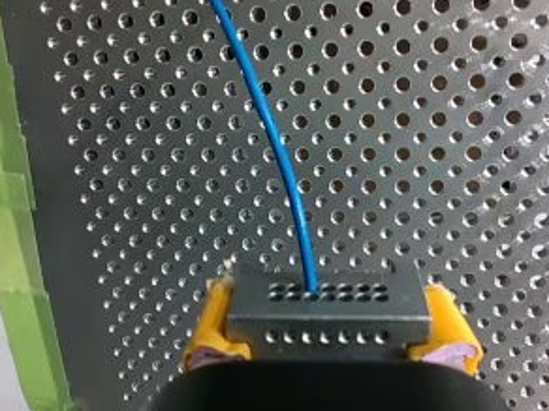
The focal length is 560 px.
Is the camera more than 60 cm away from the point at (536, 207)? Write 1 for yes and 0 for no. 0
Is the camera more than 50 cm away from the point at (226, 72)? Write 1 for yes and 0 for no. 0
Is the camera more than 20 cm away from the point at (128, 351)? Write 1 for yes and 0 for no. 1
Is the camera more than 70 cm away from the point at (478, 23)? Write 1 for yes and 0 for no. 0
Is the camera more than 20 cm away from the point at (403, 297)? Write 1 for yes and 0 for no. 0
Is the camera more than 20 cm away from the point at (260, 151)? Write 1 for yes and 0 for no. 1
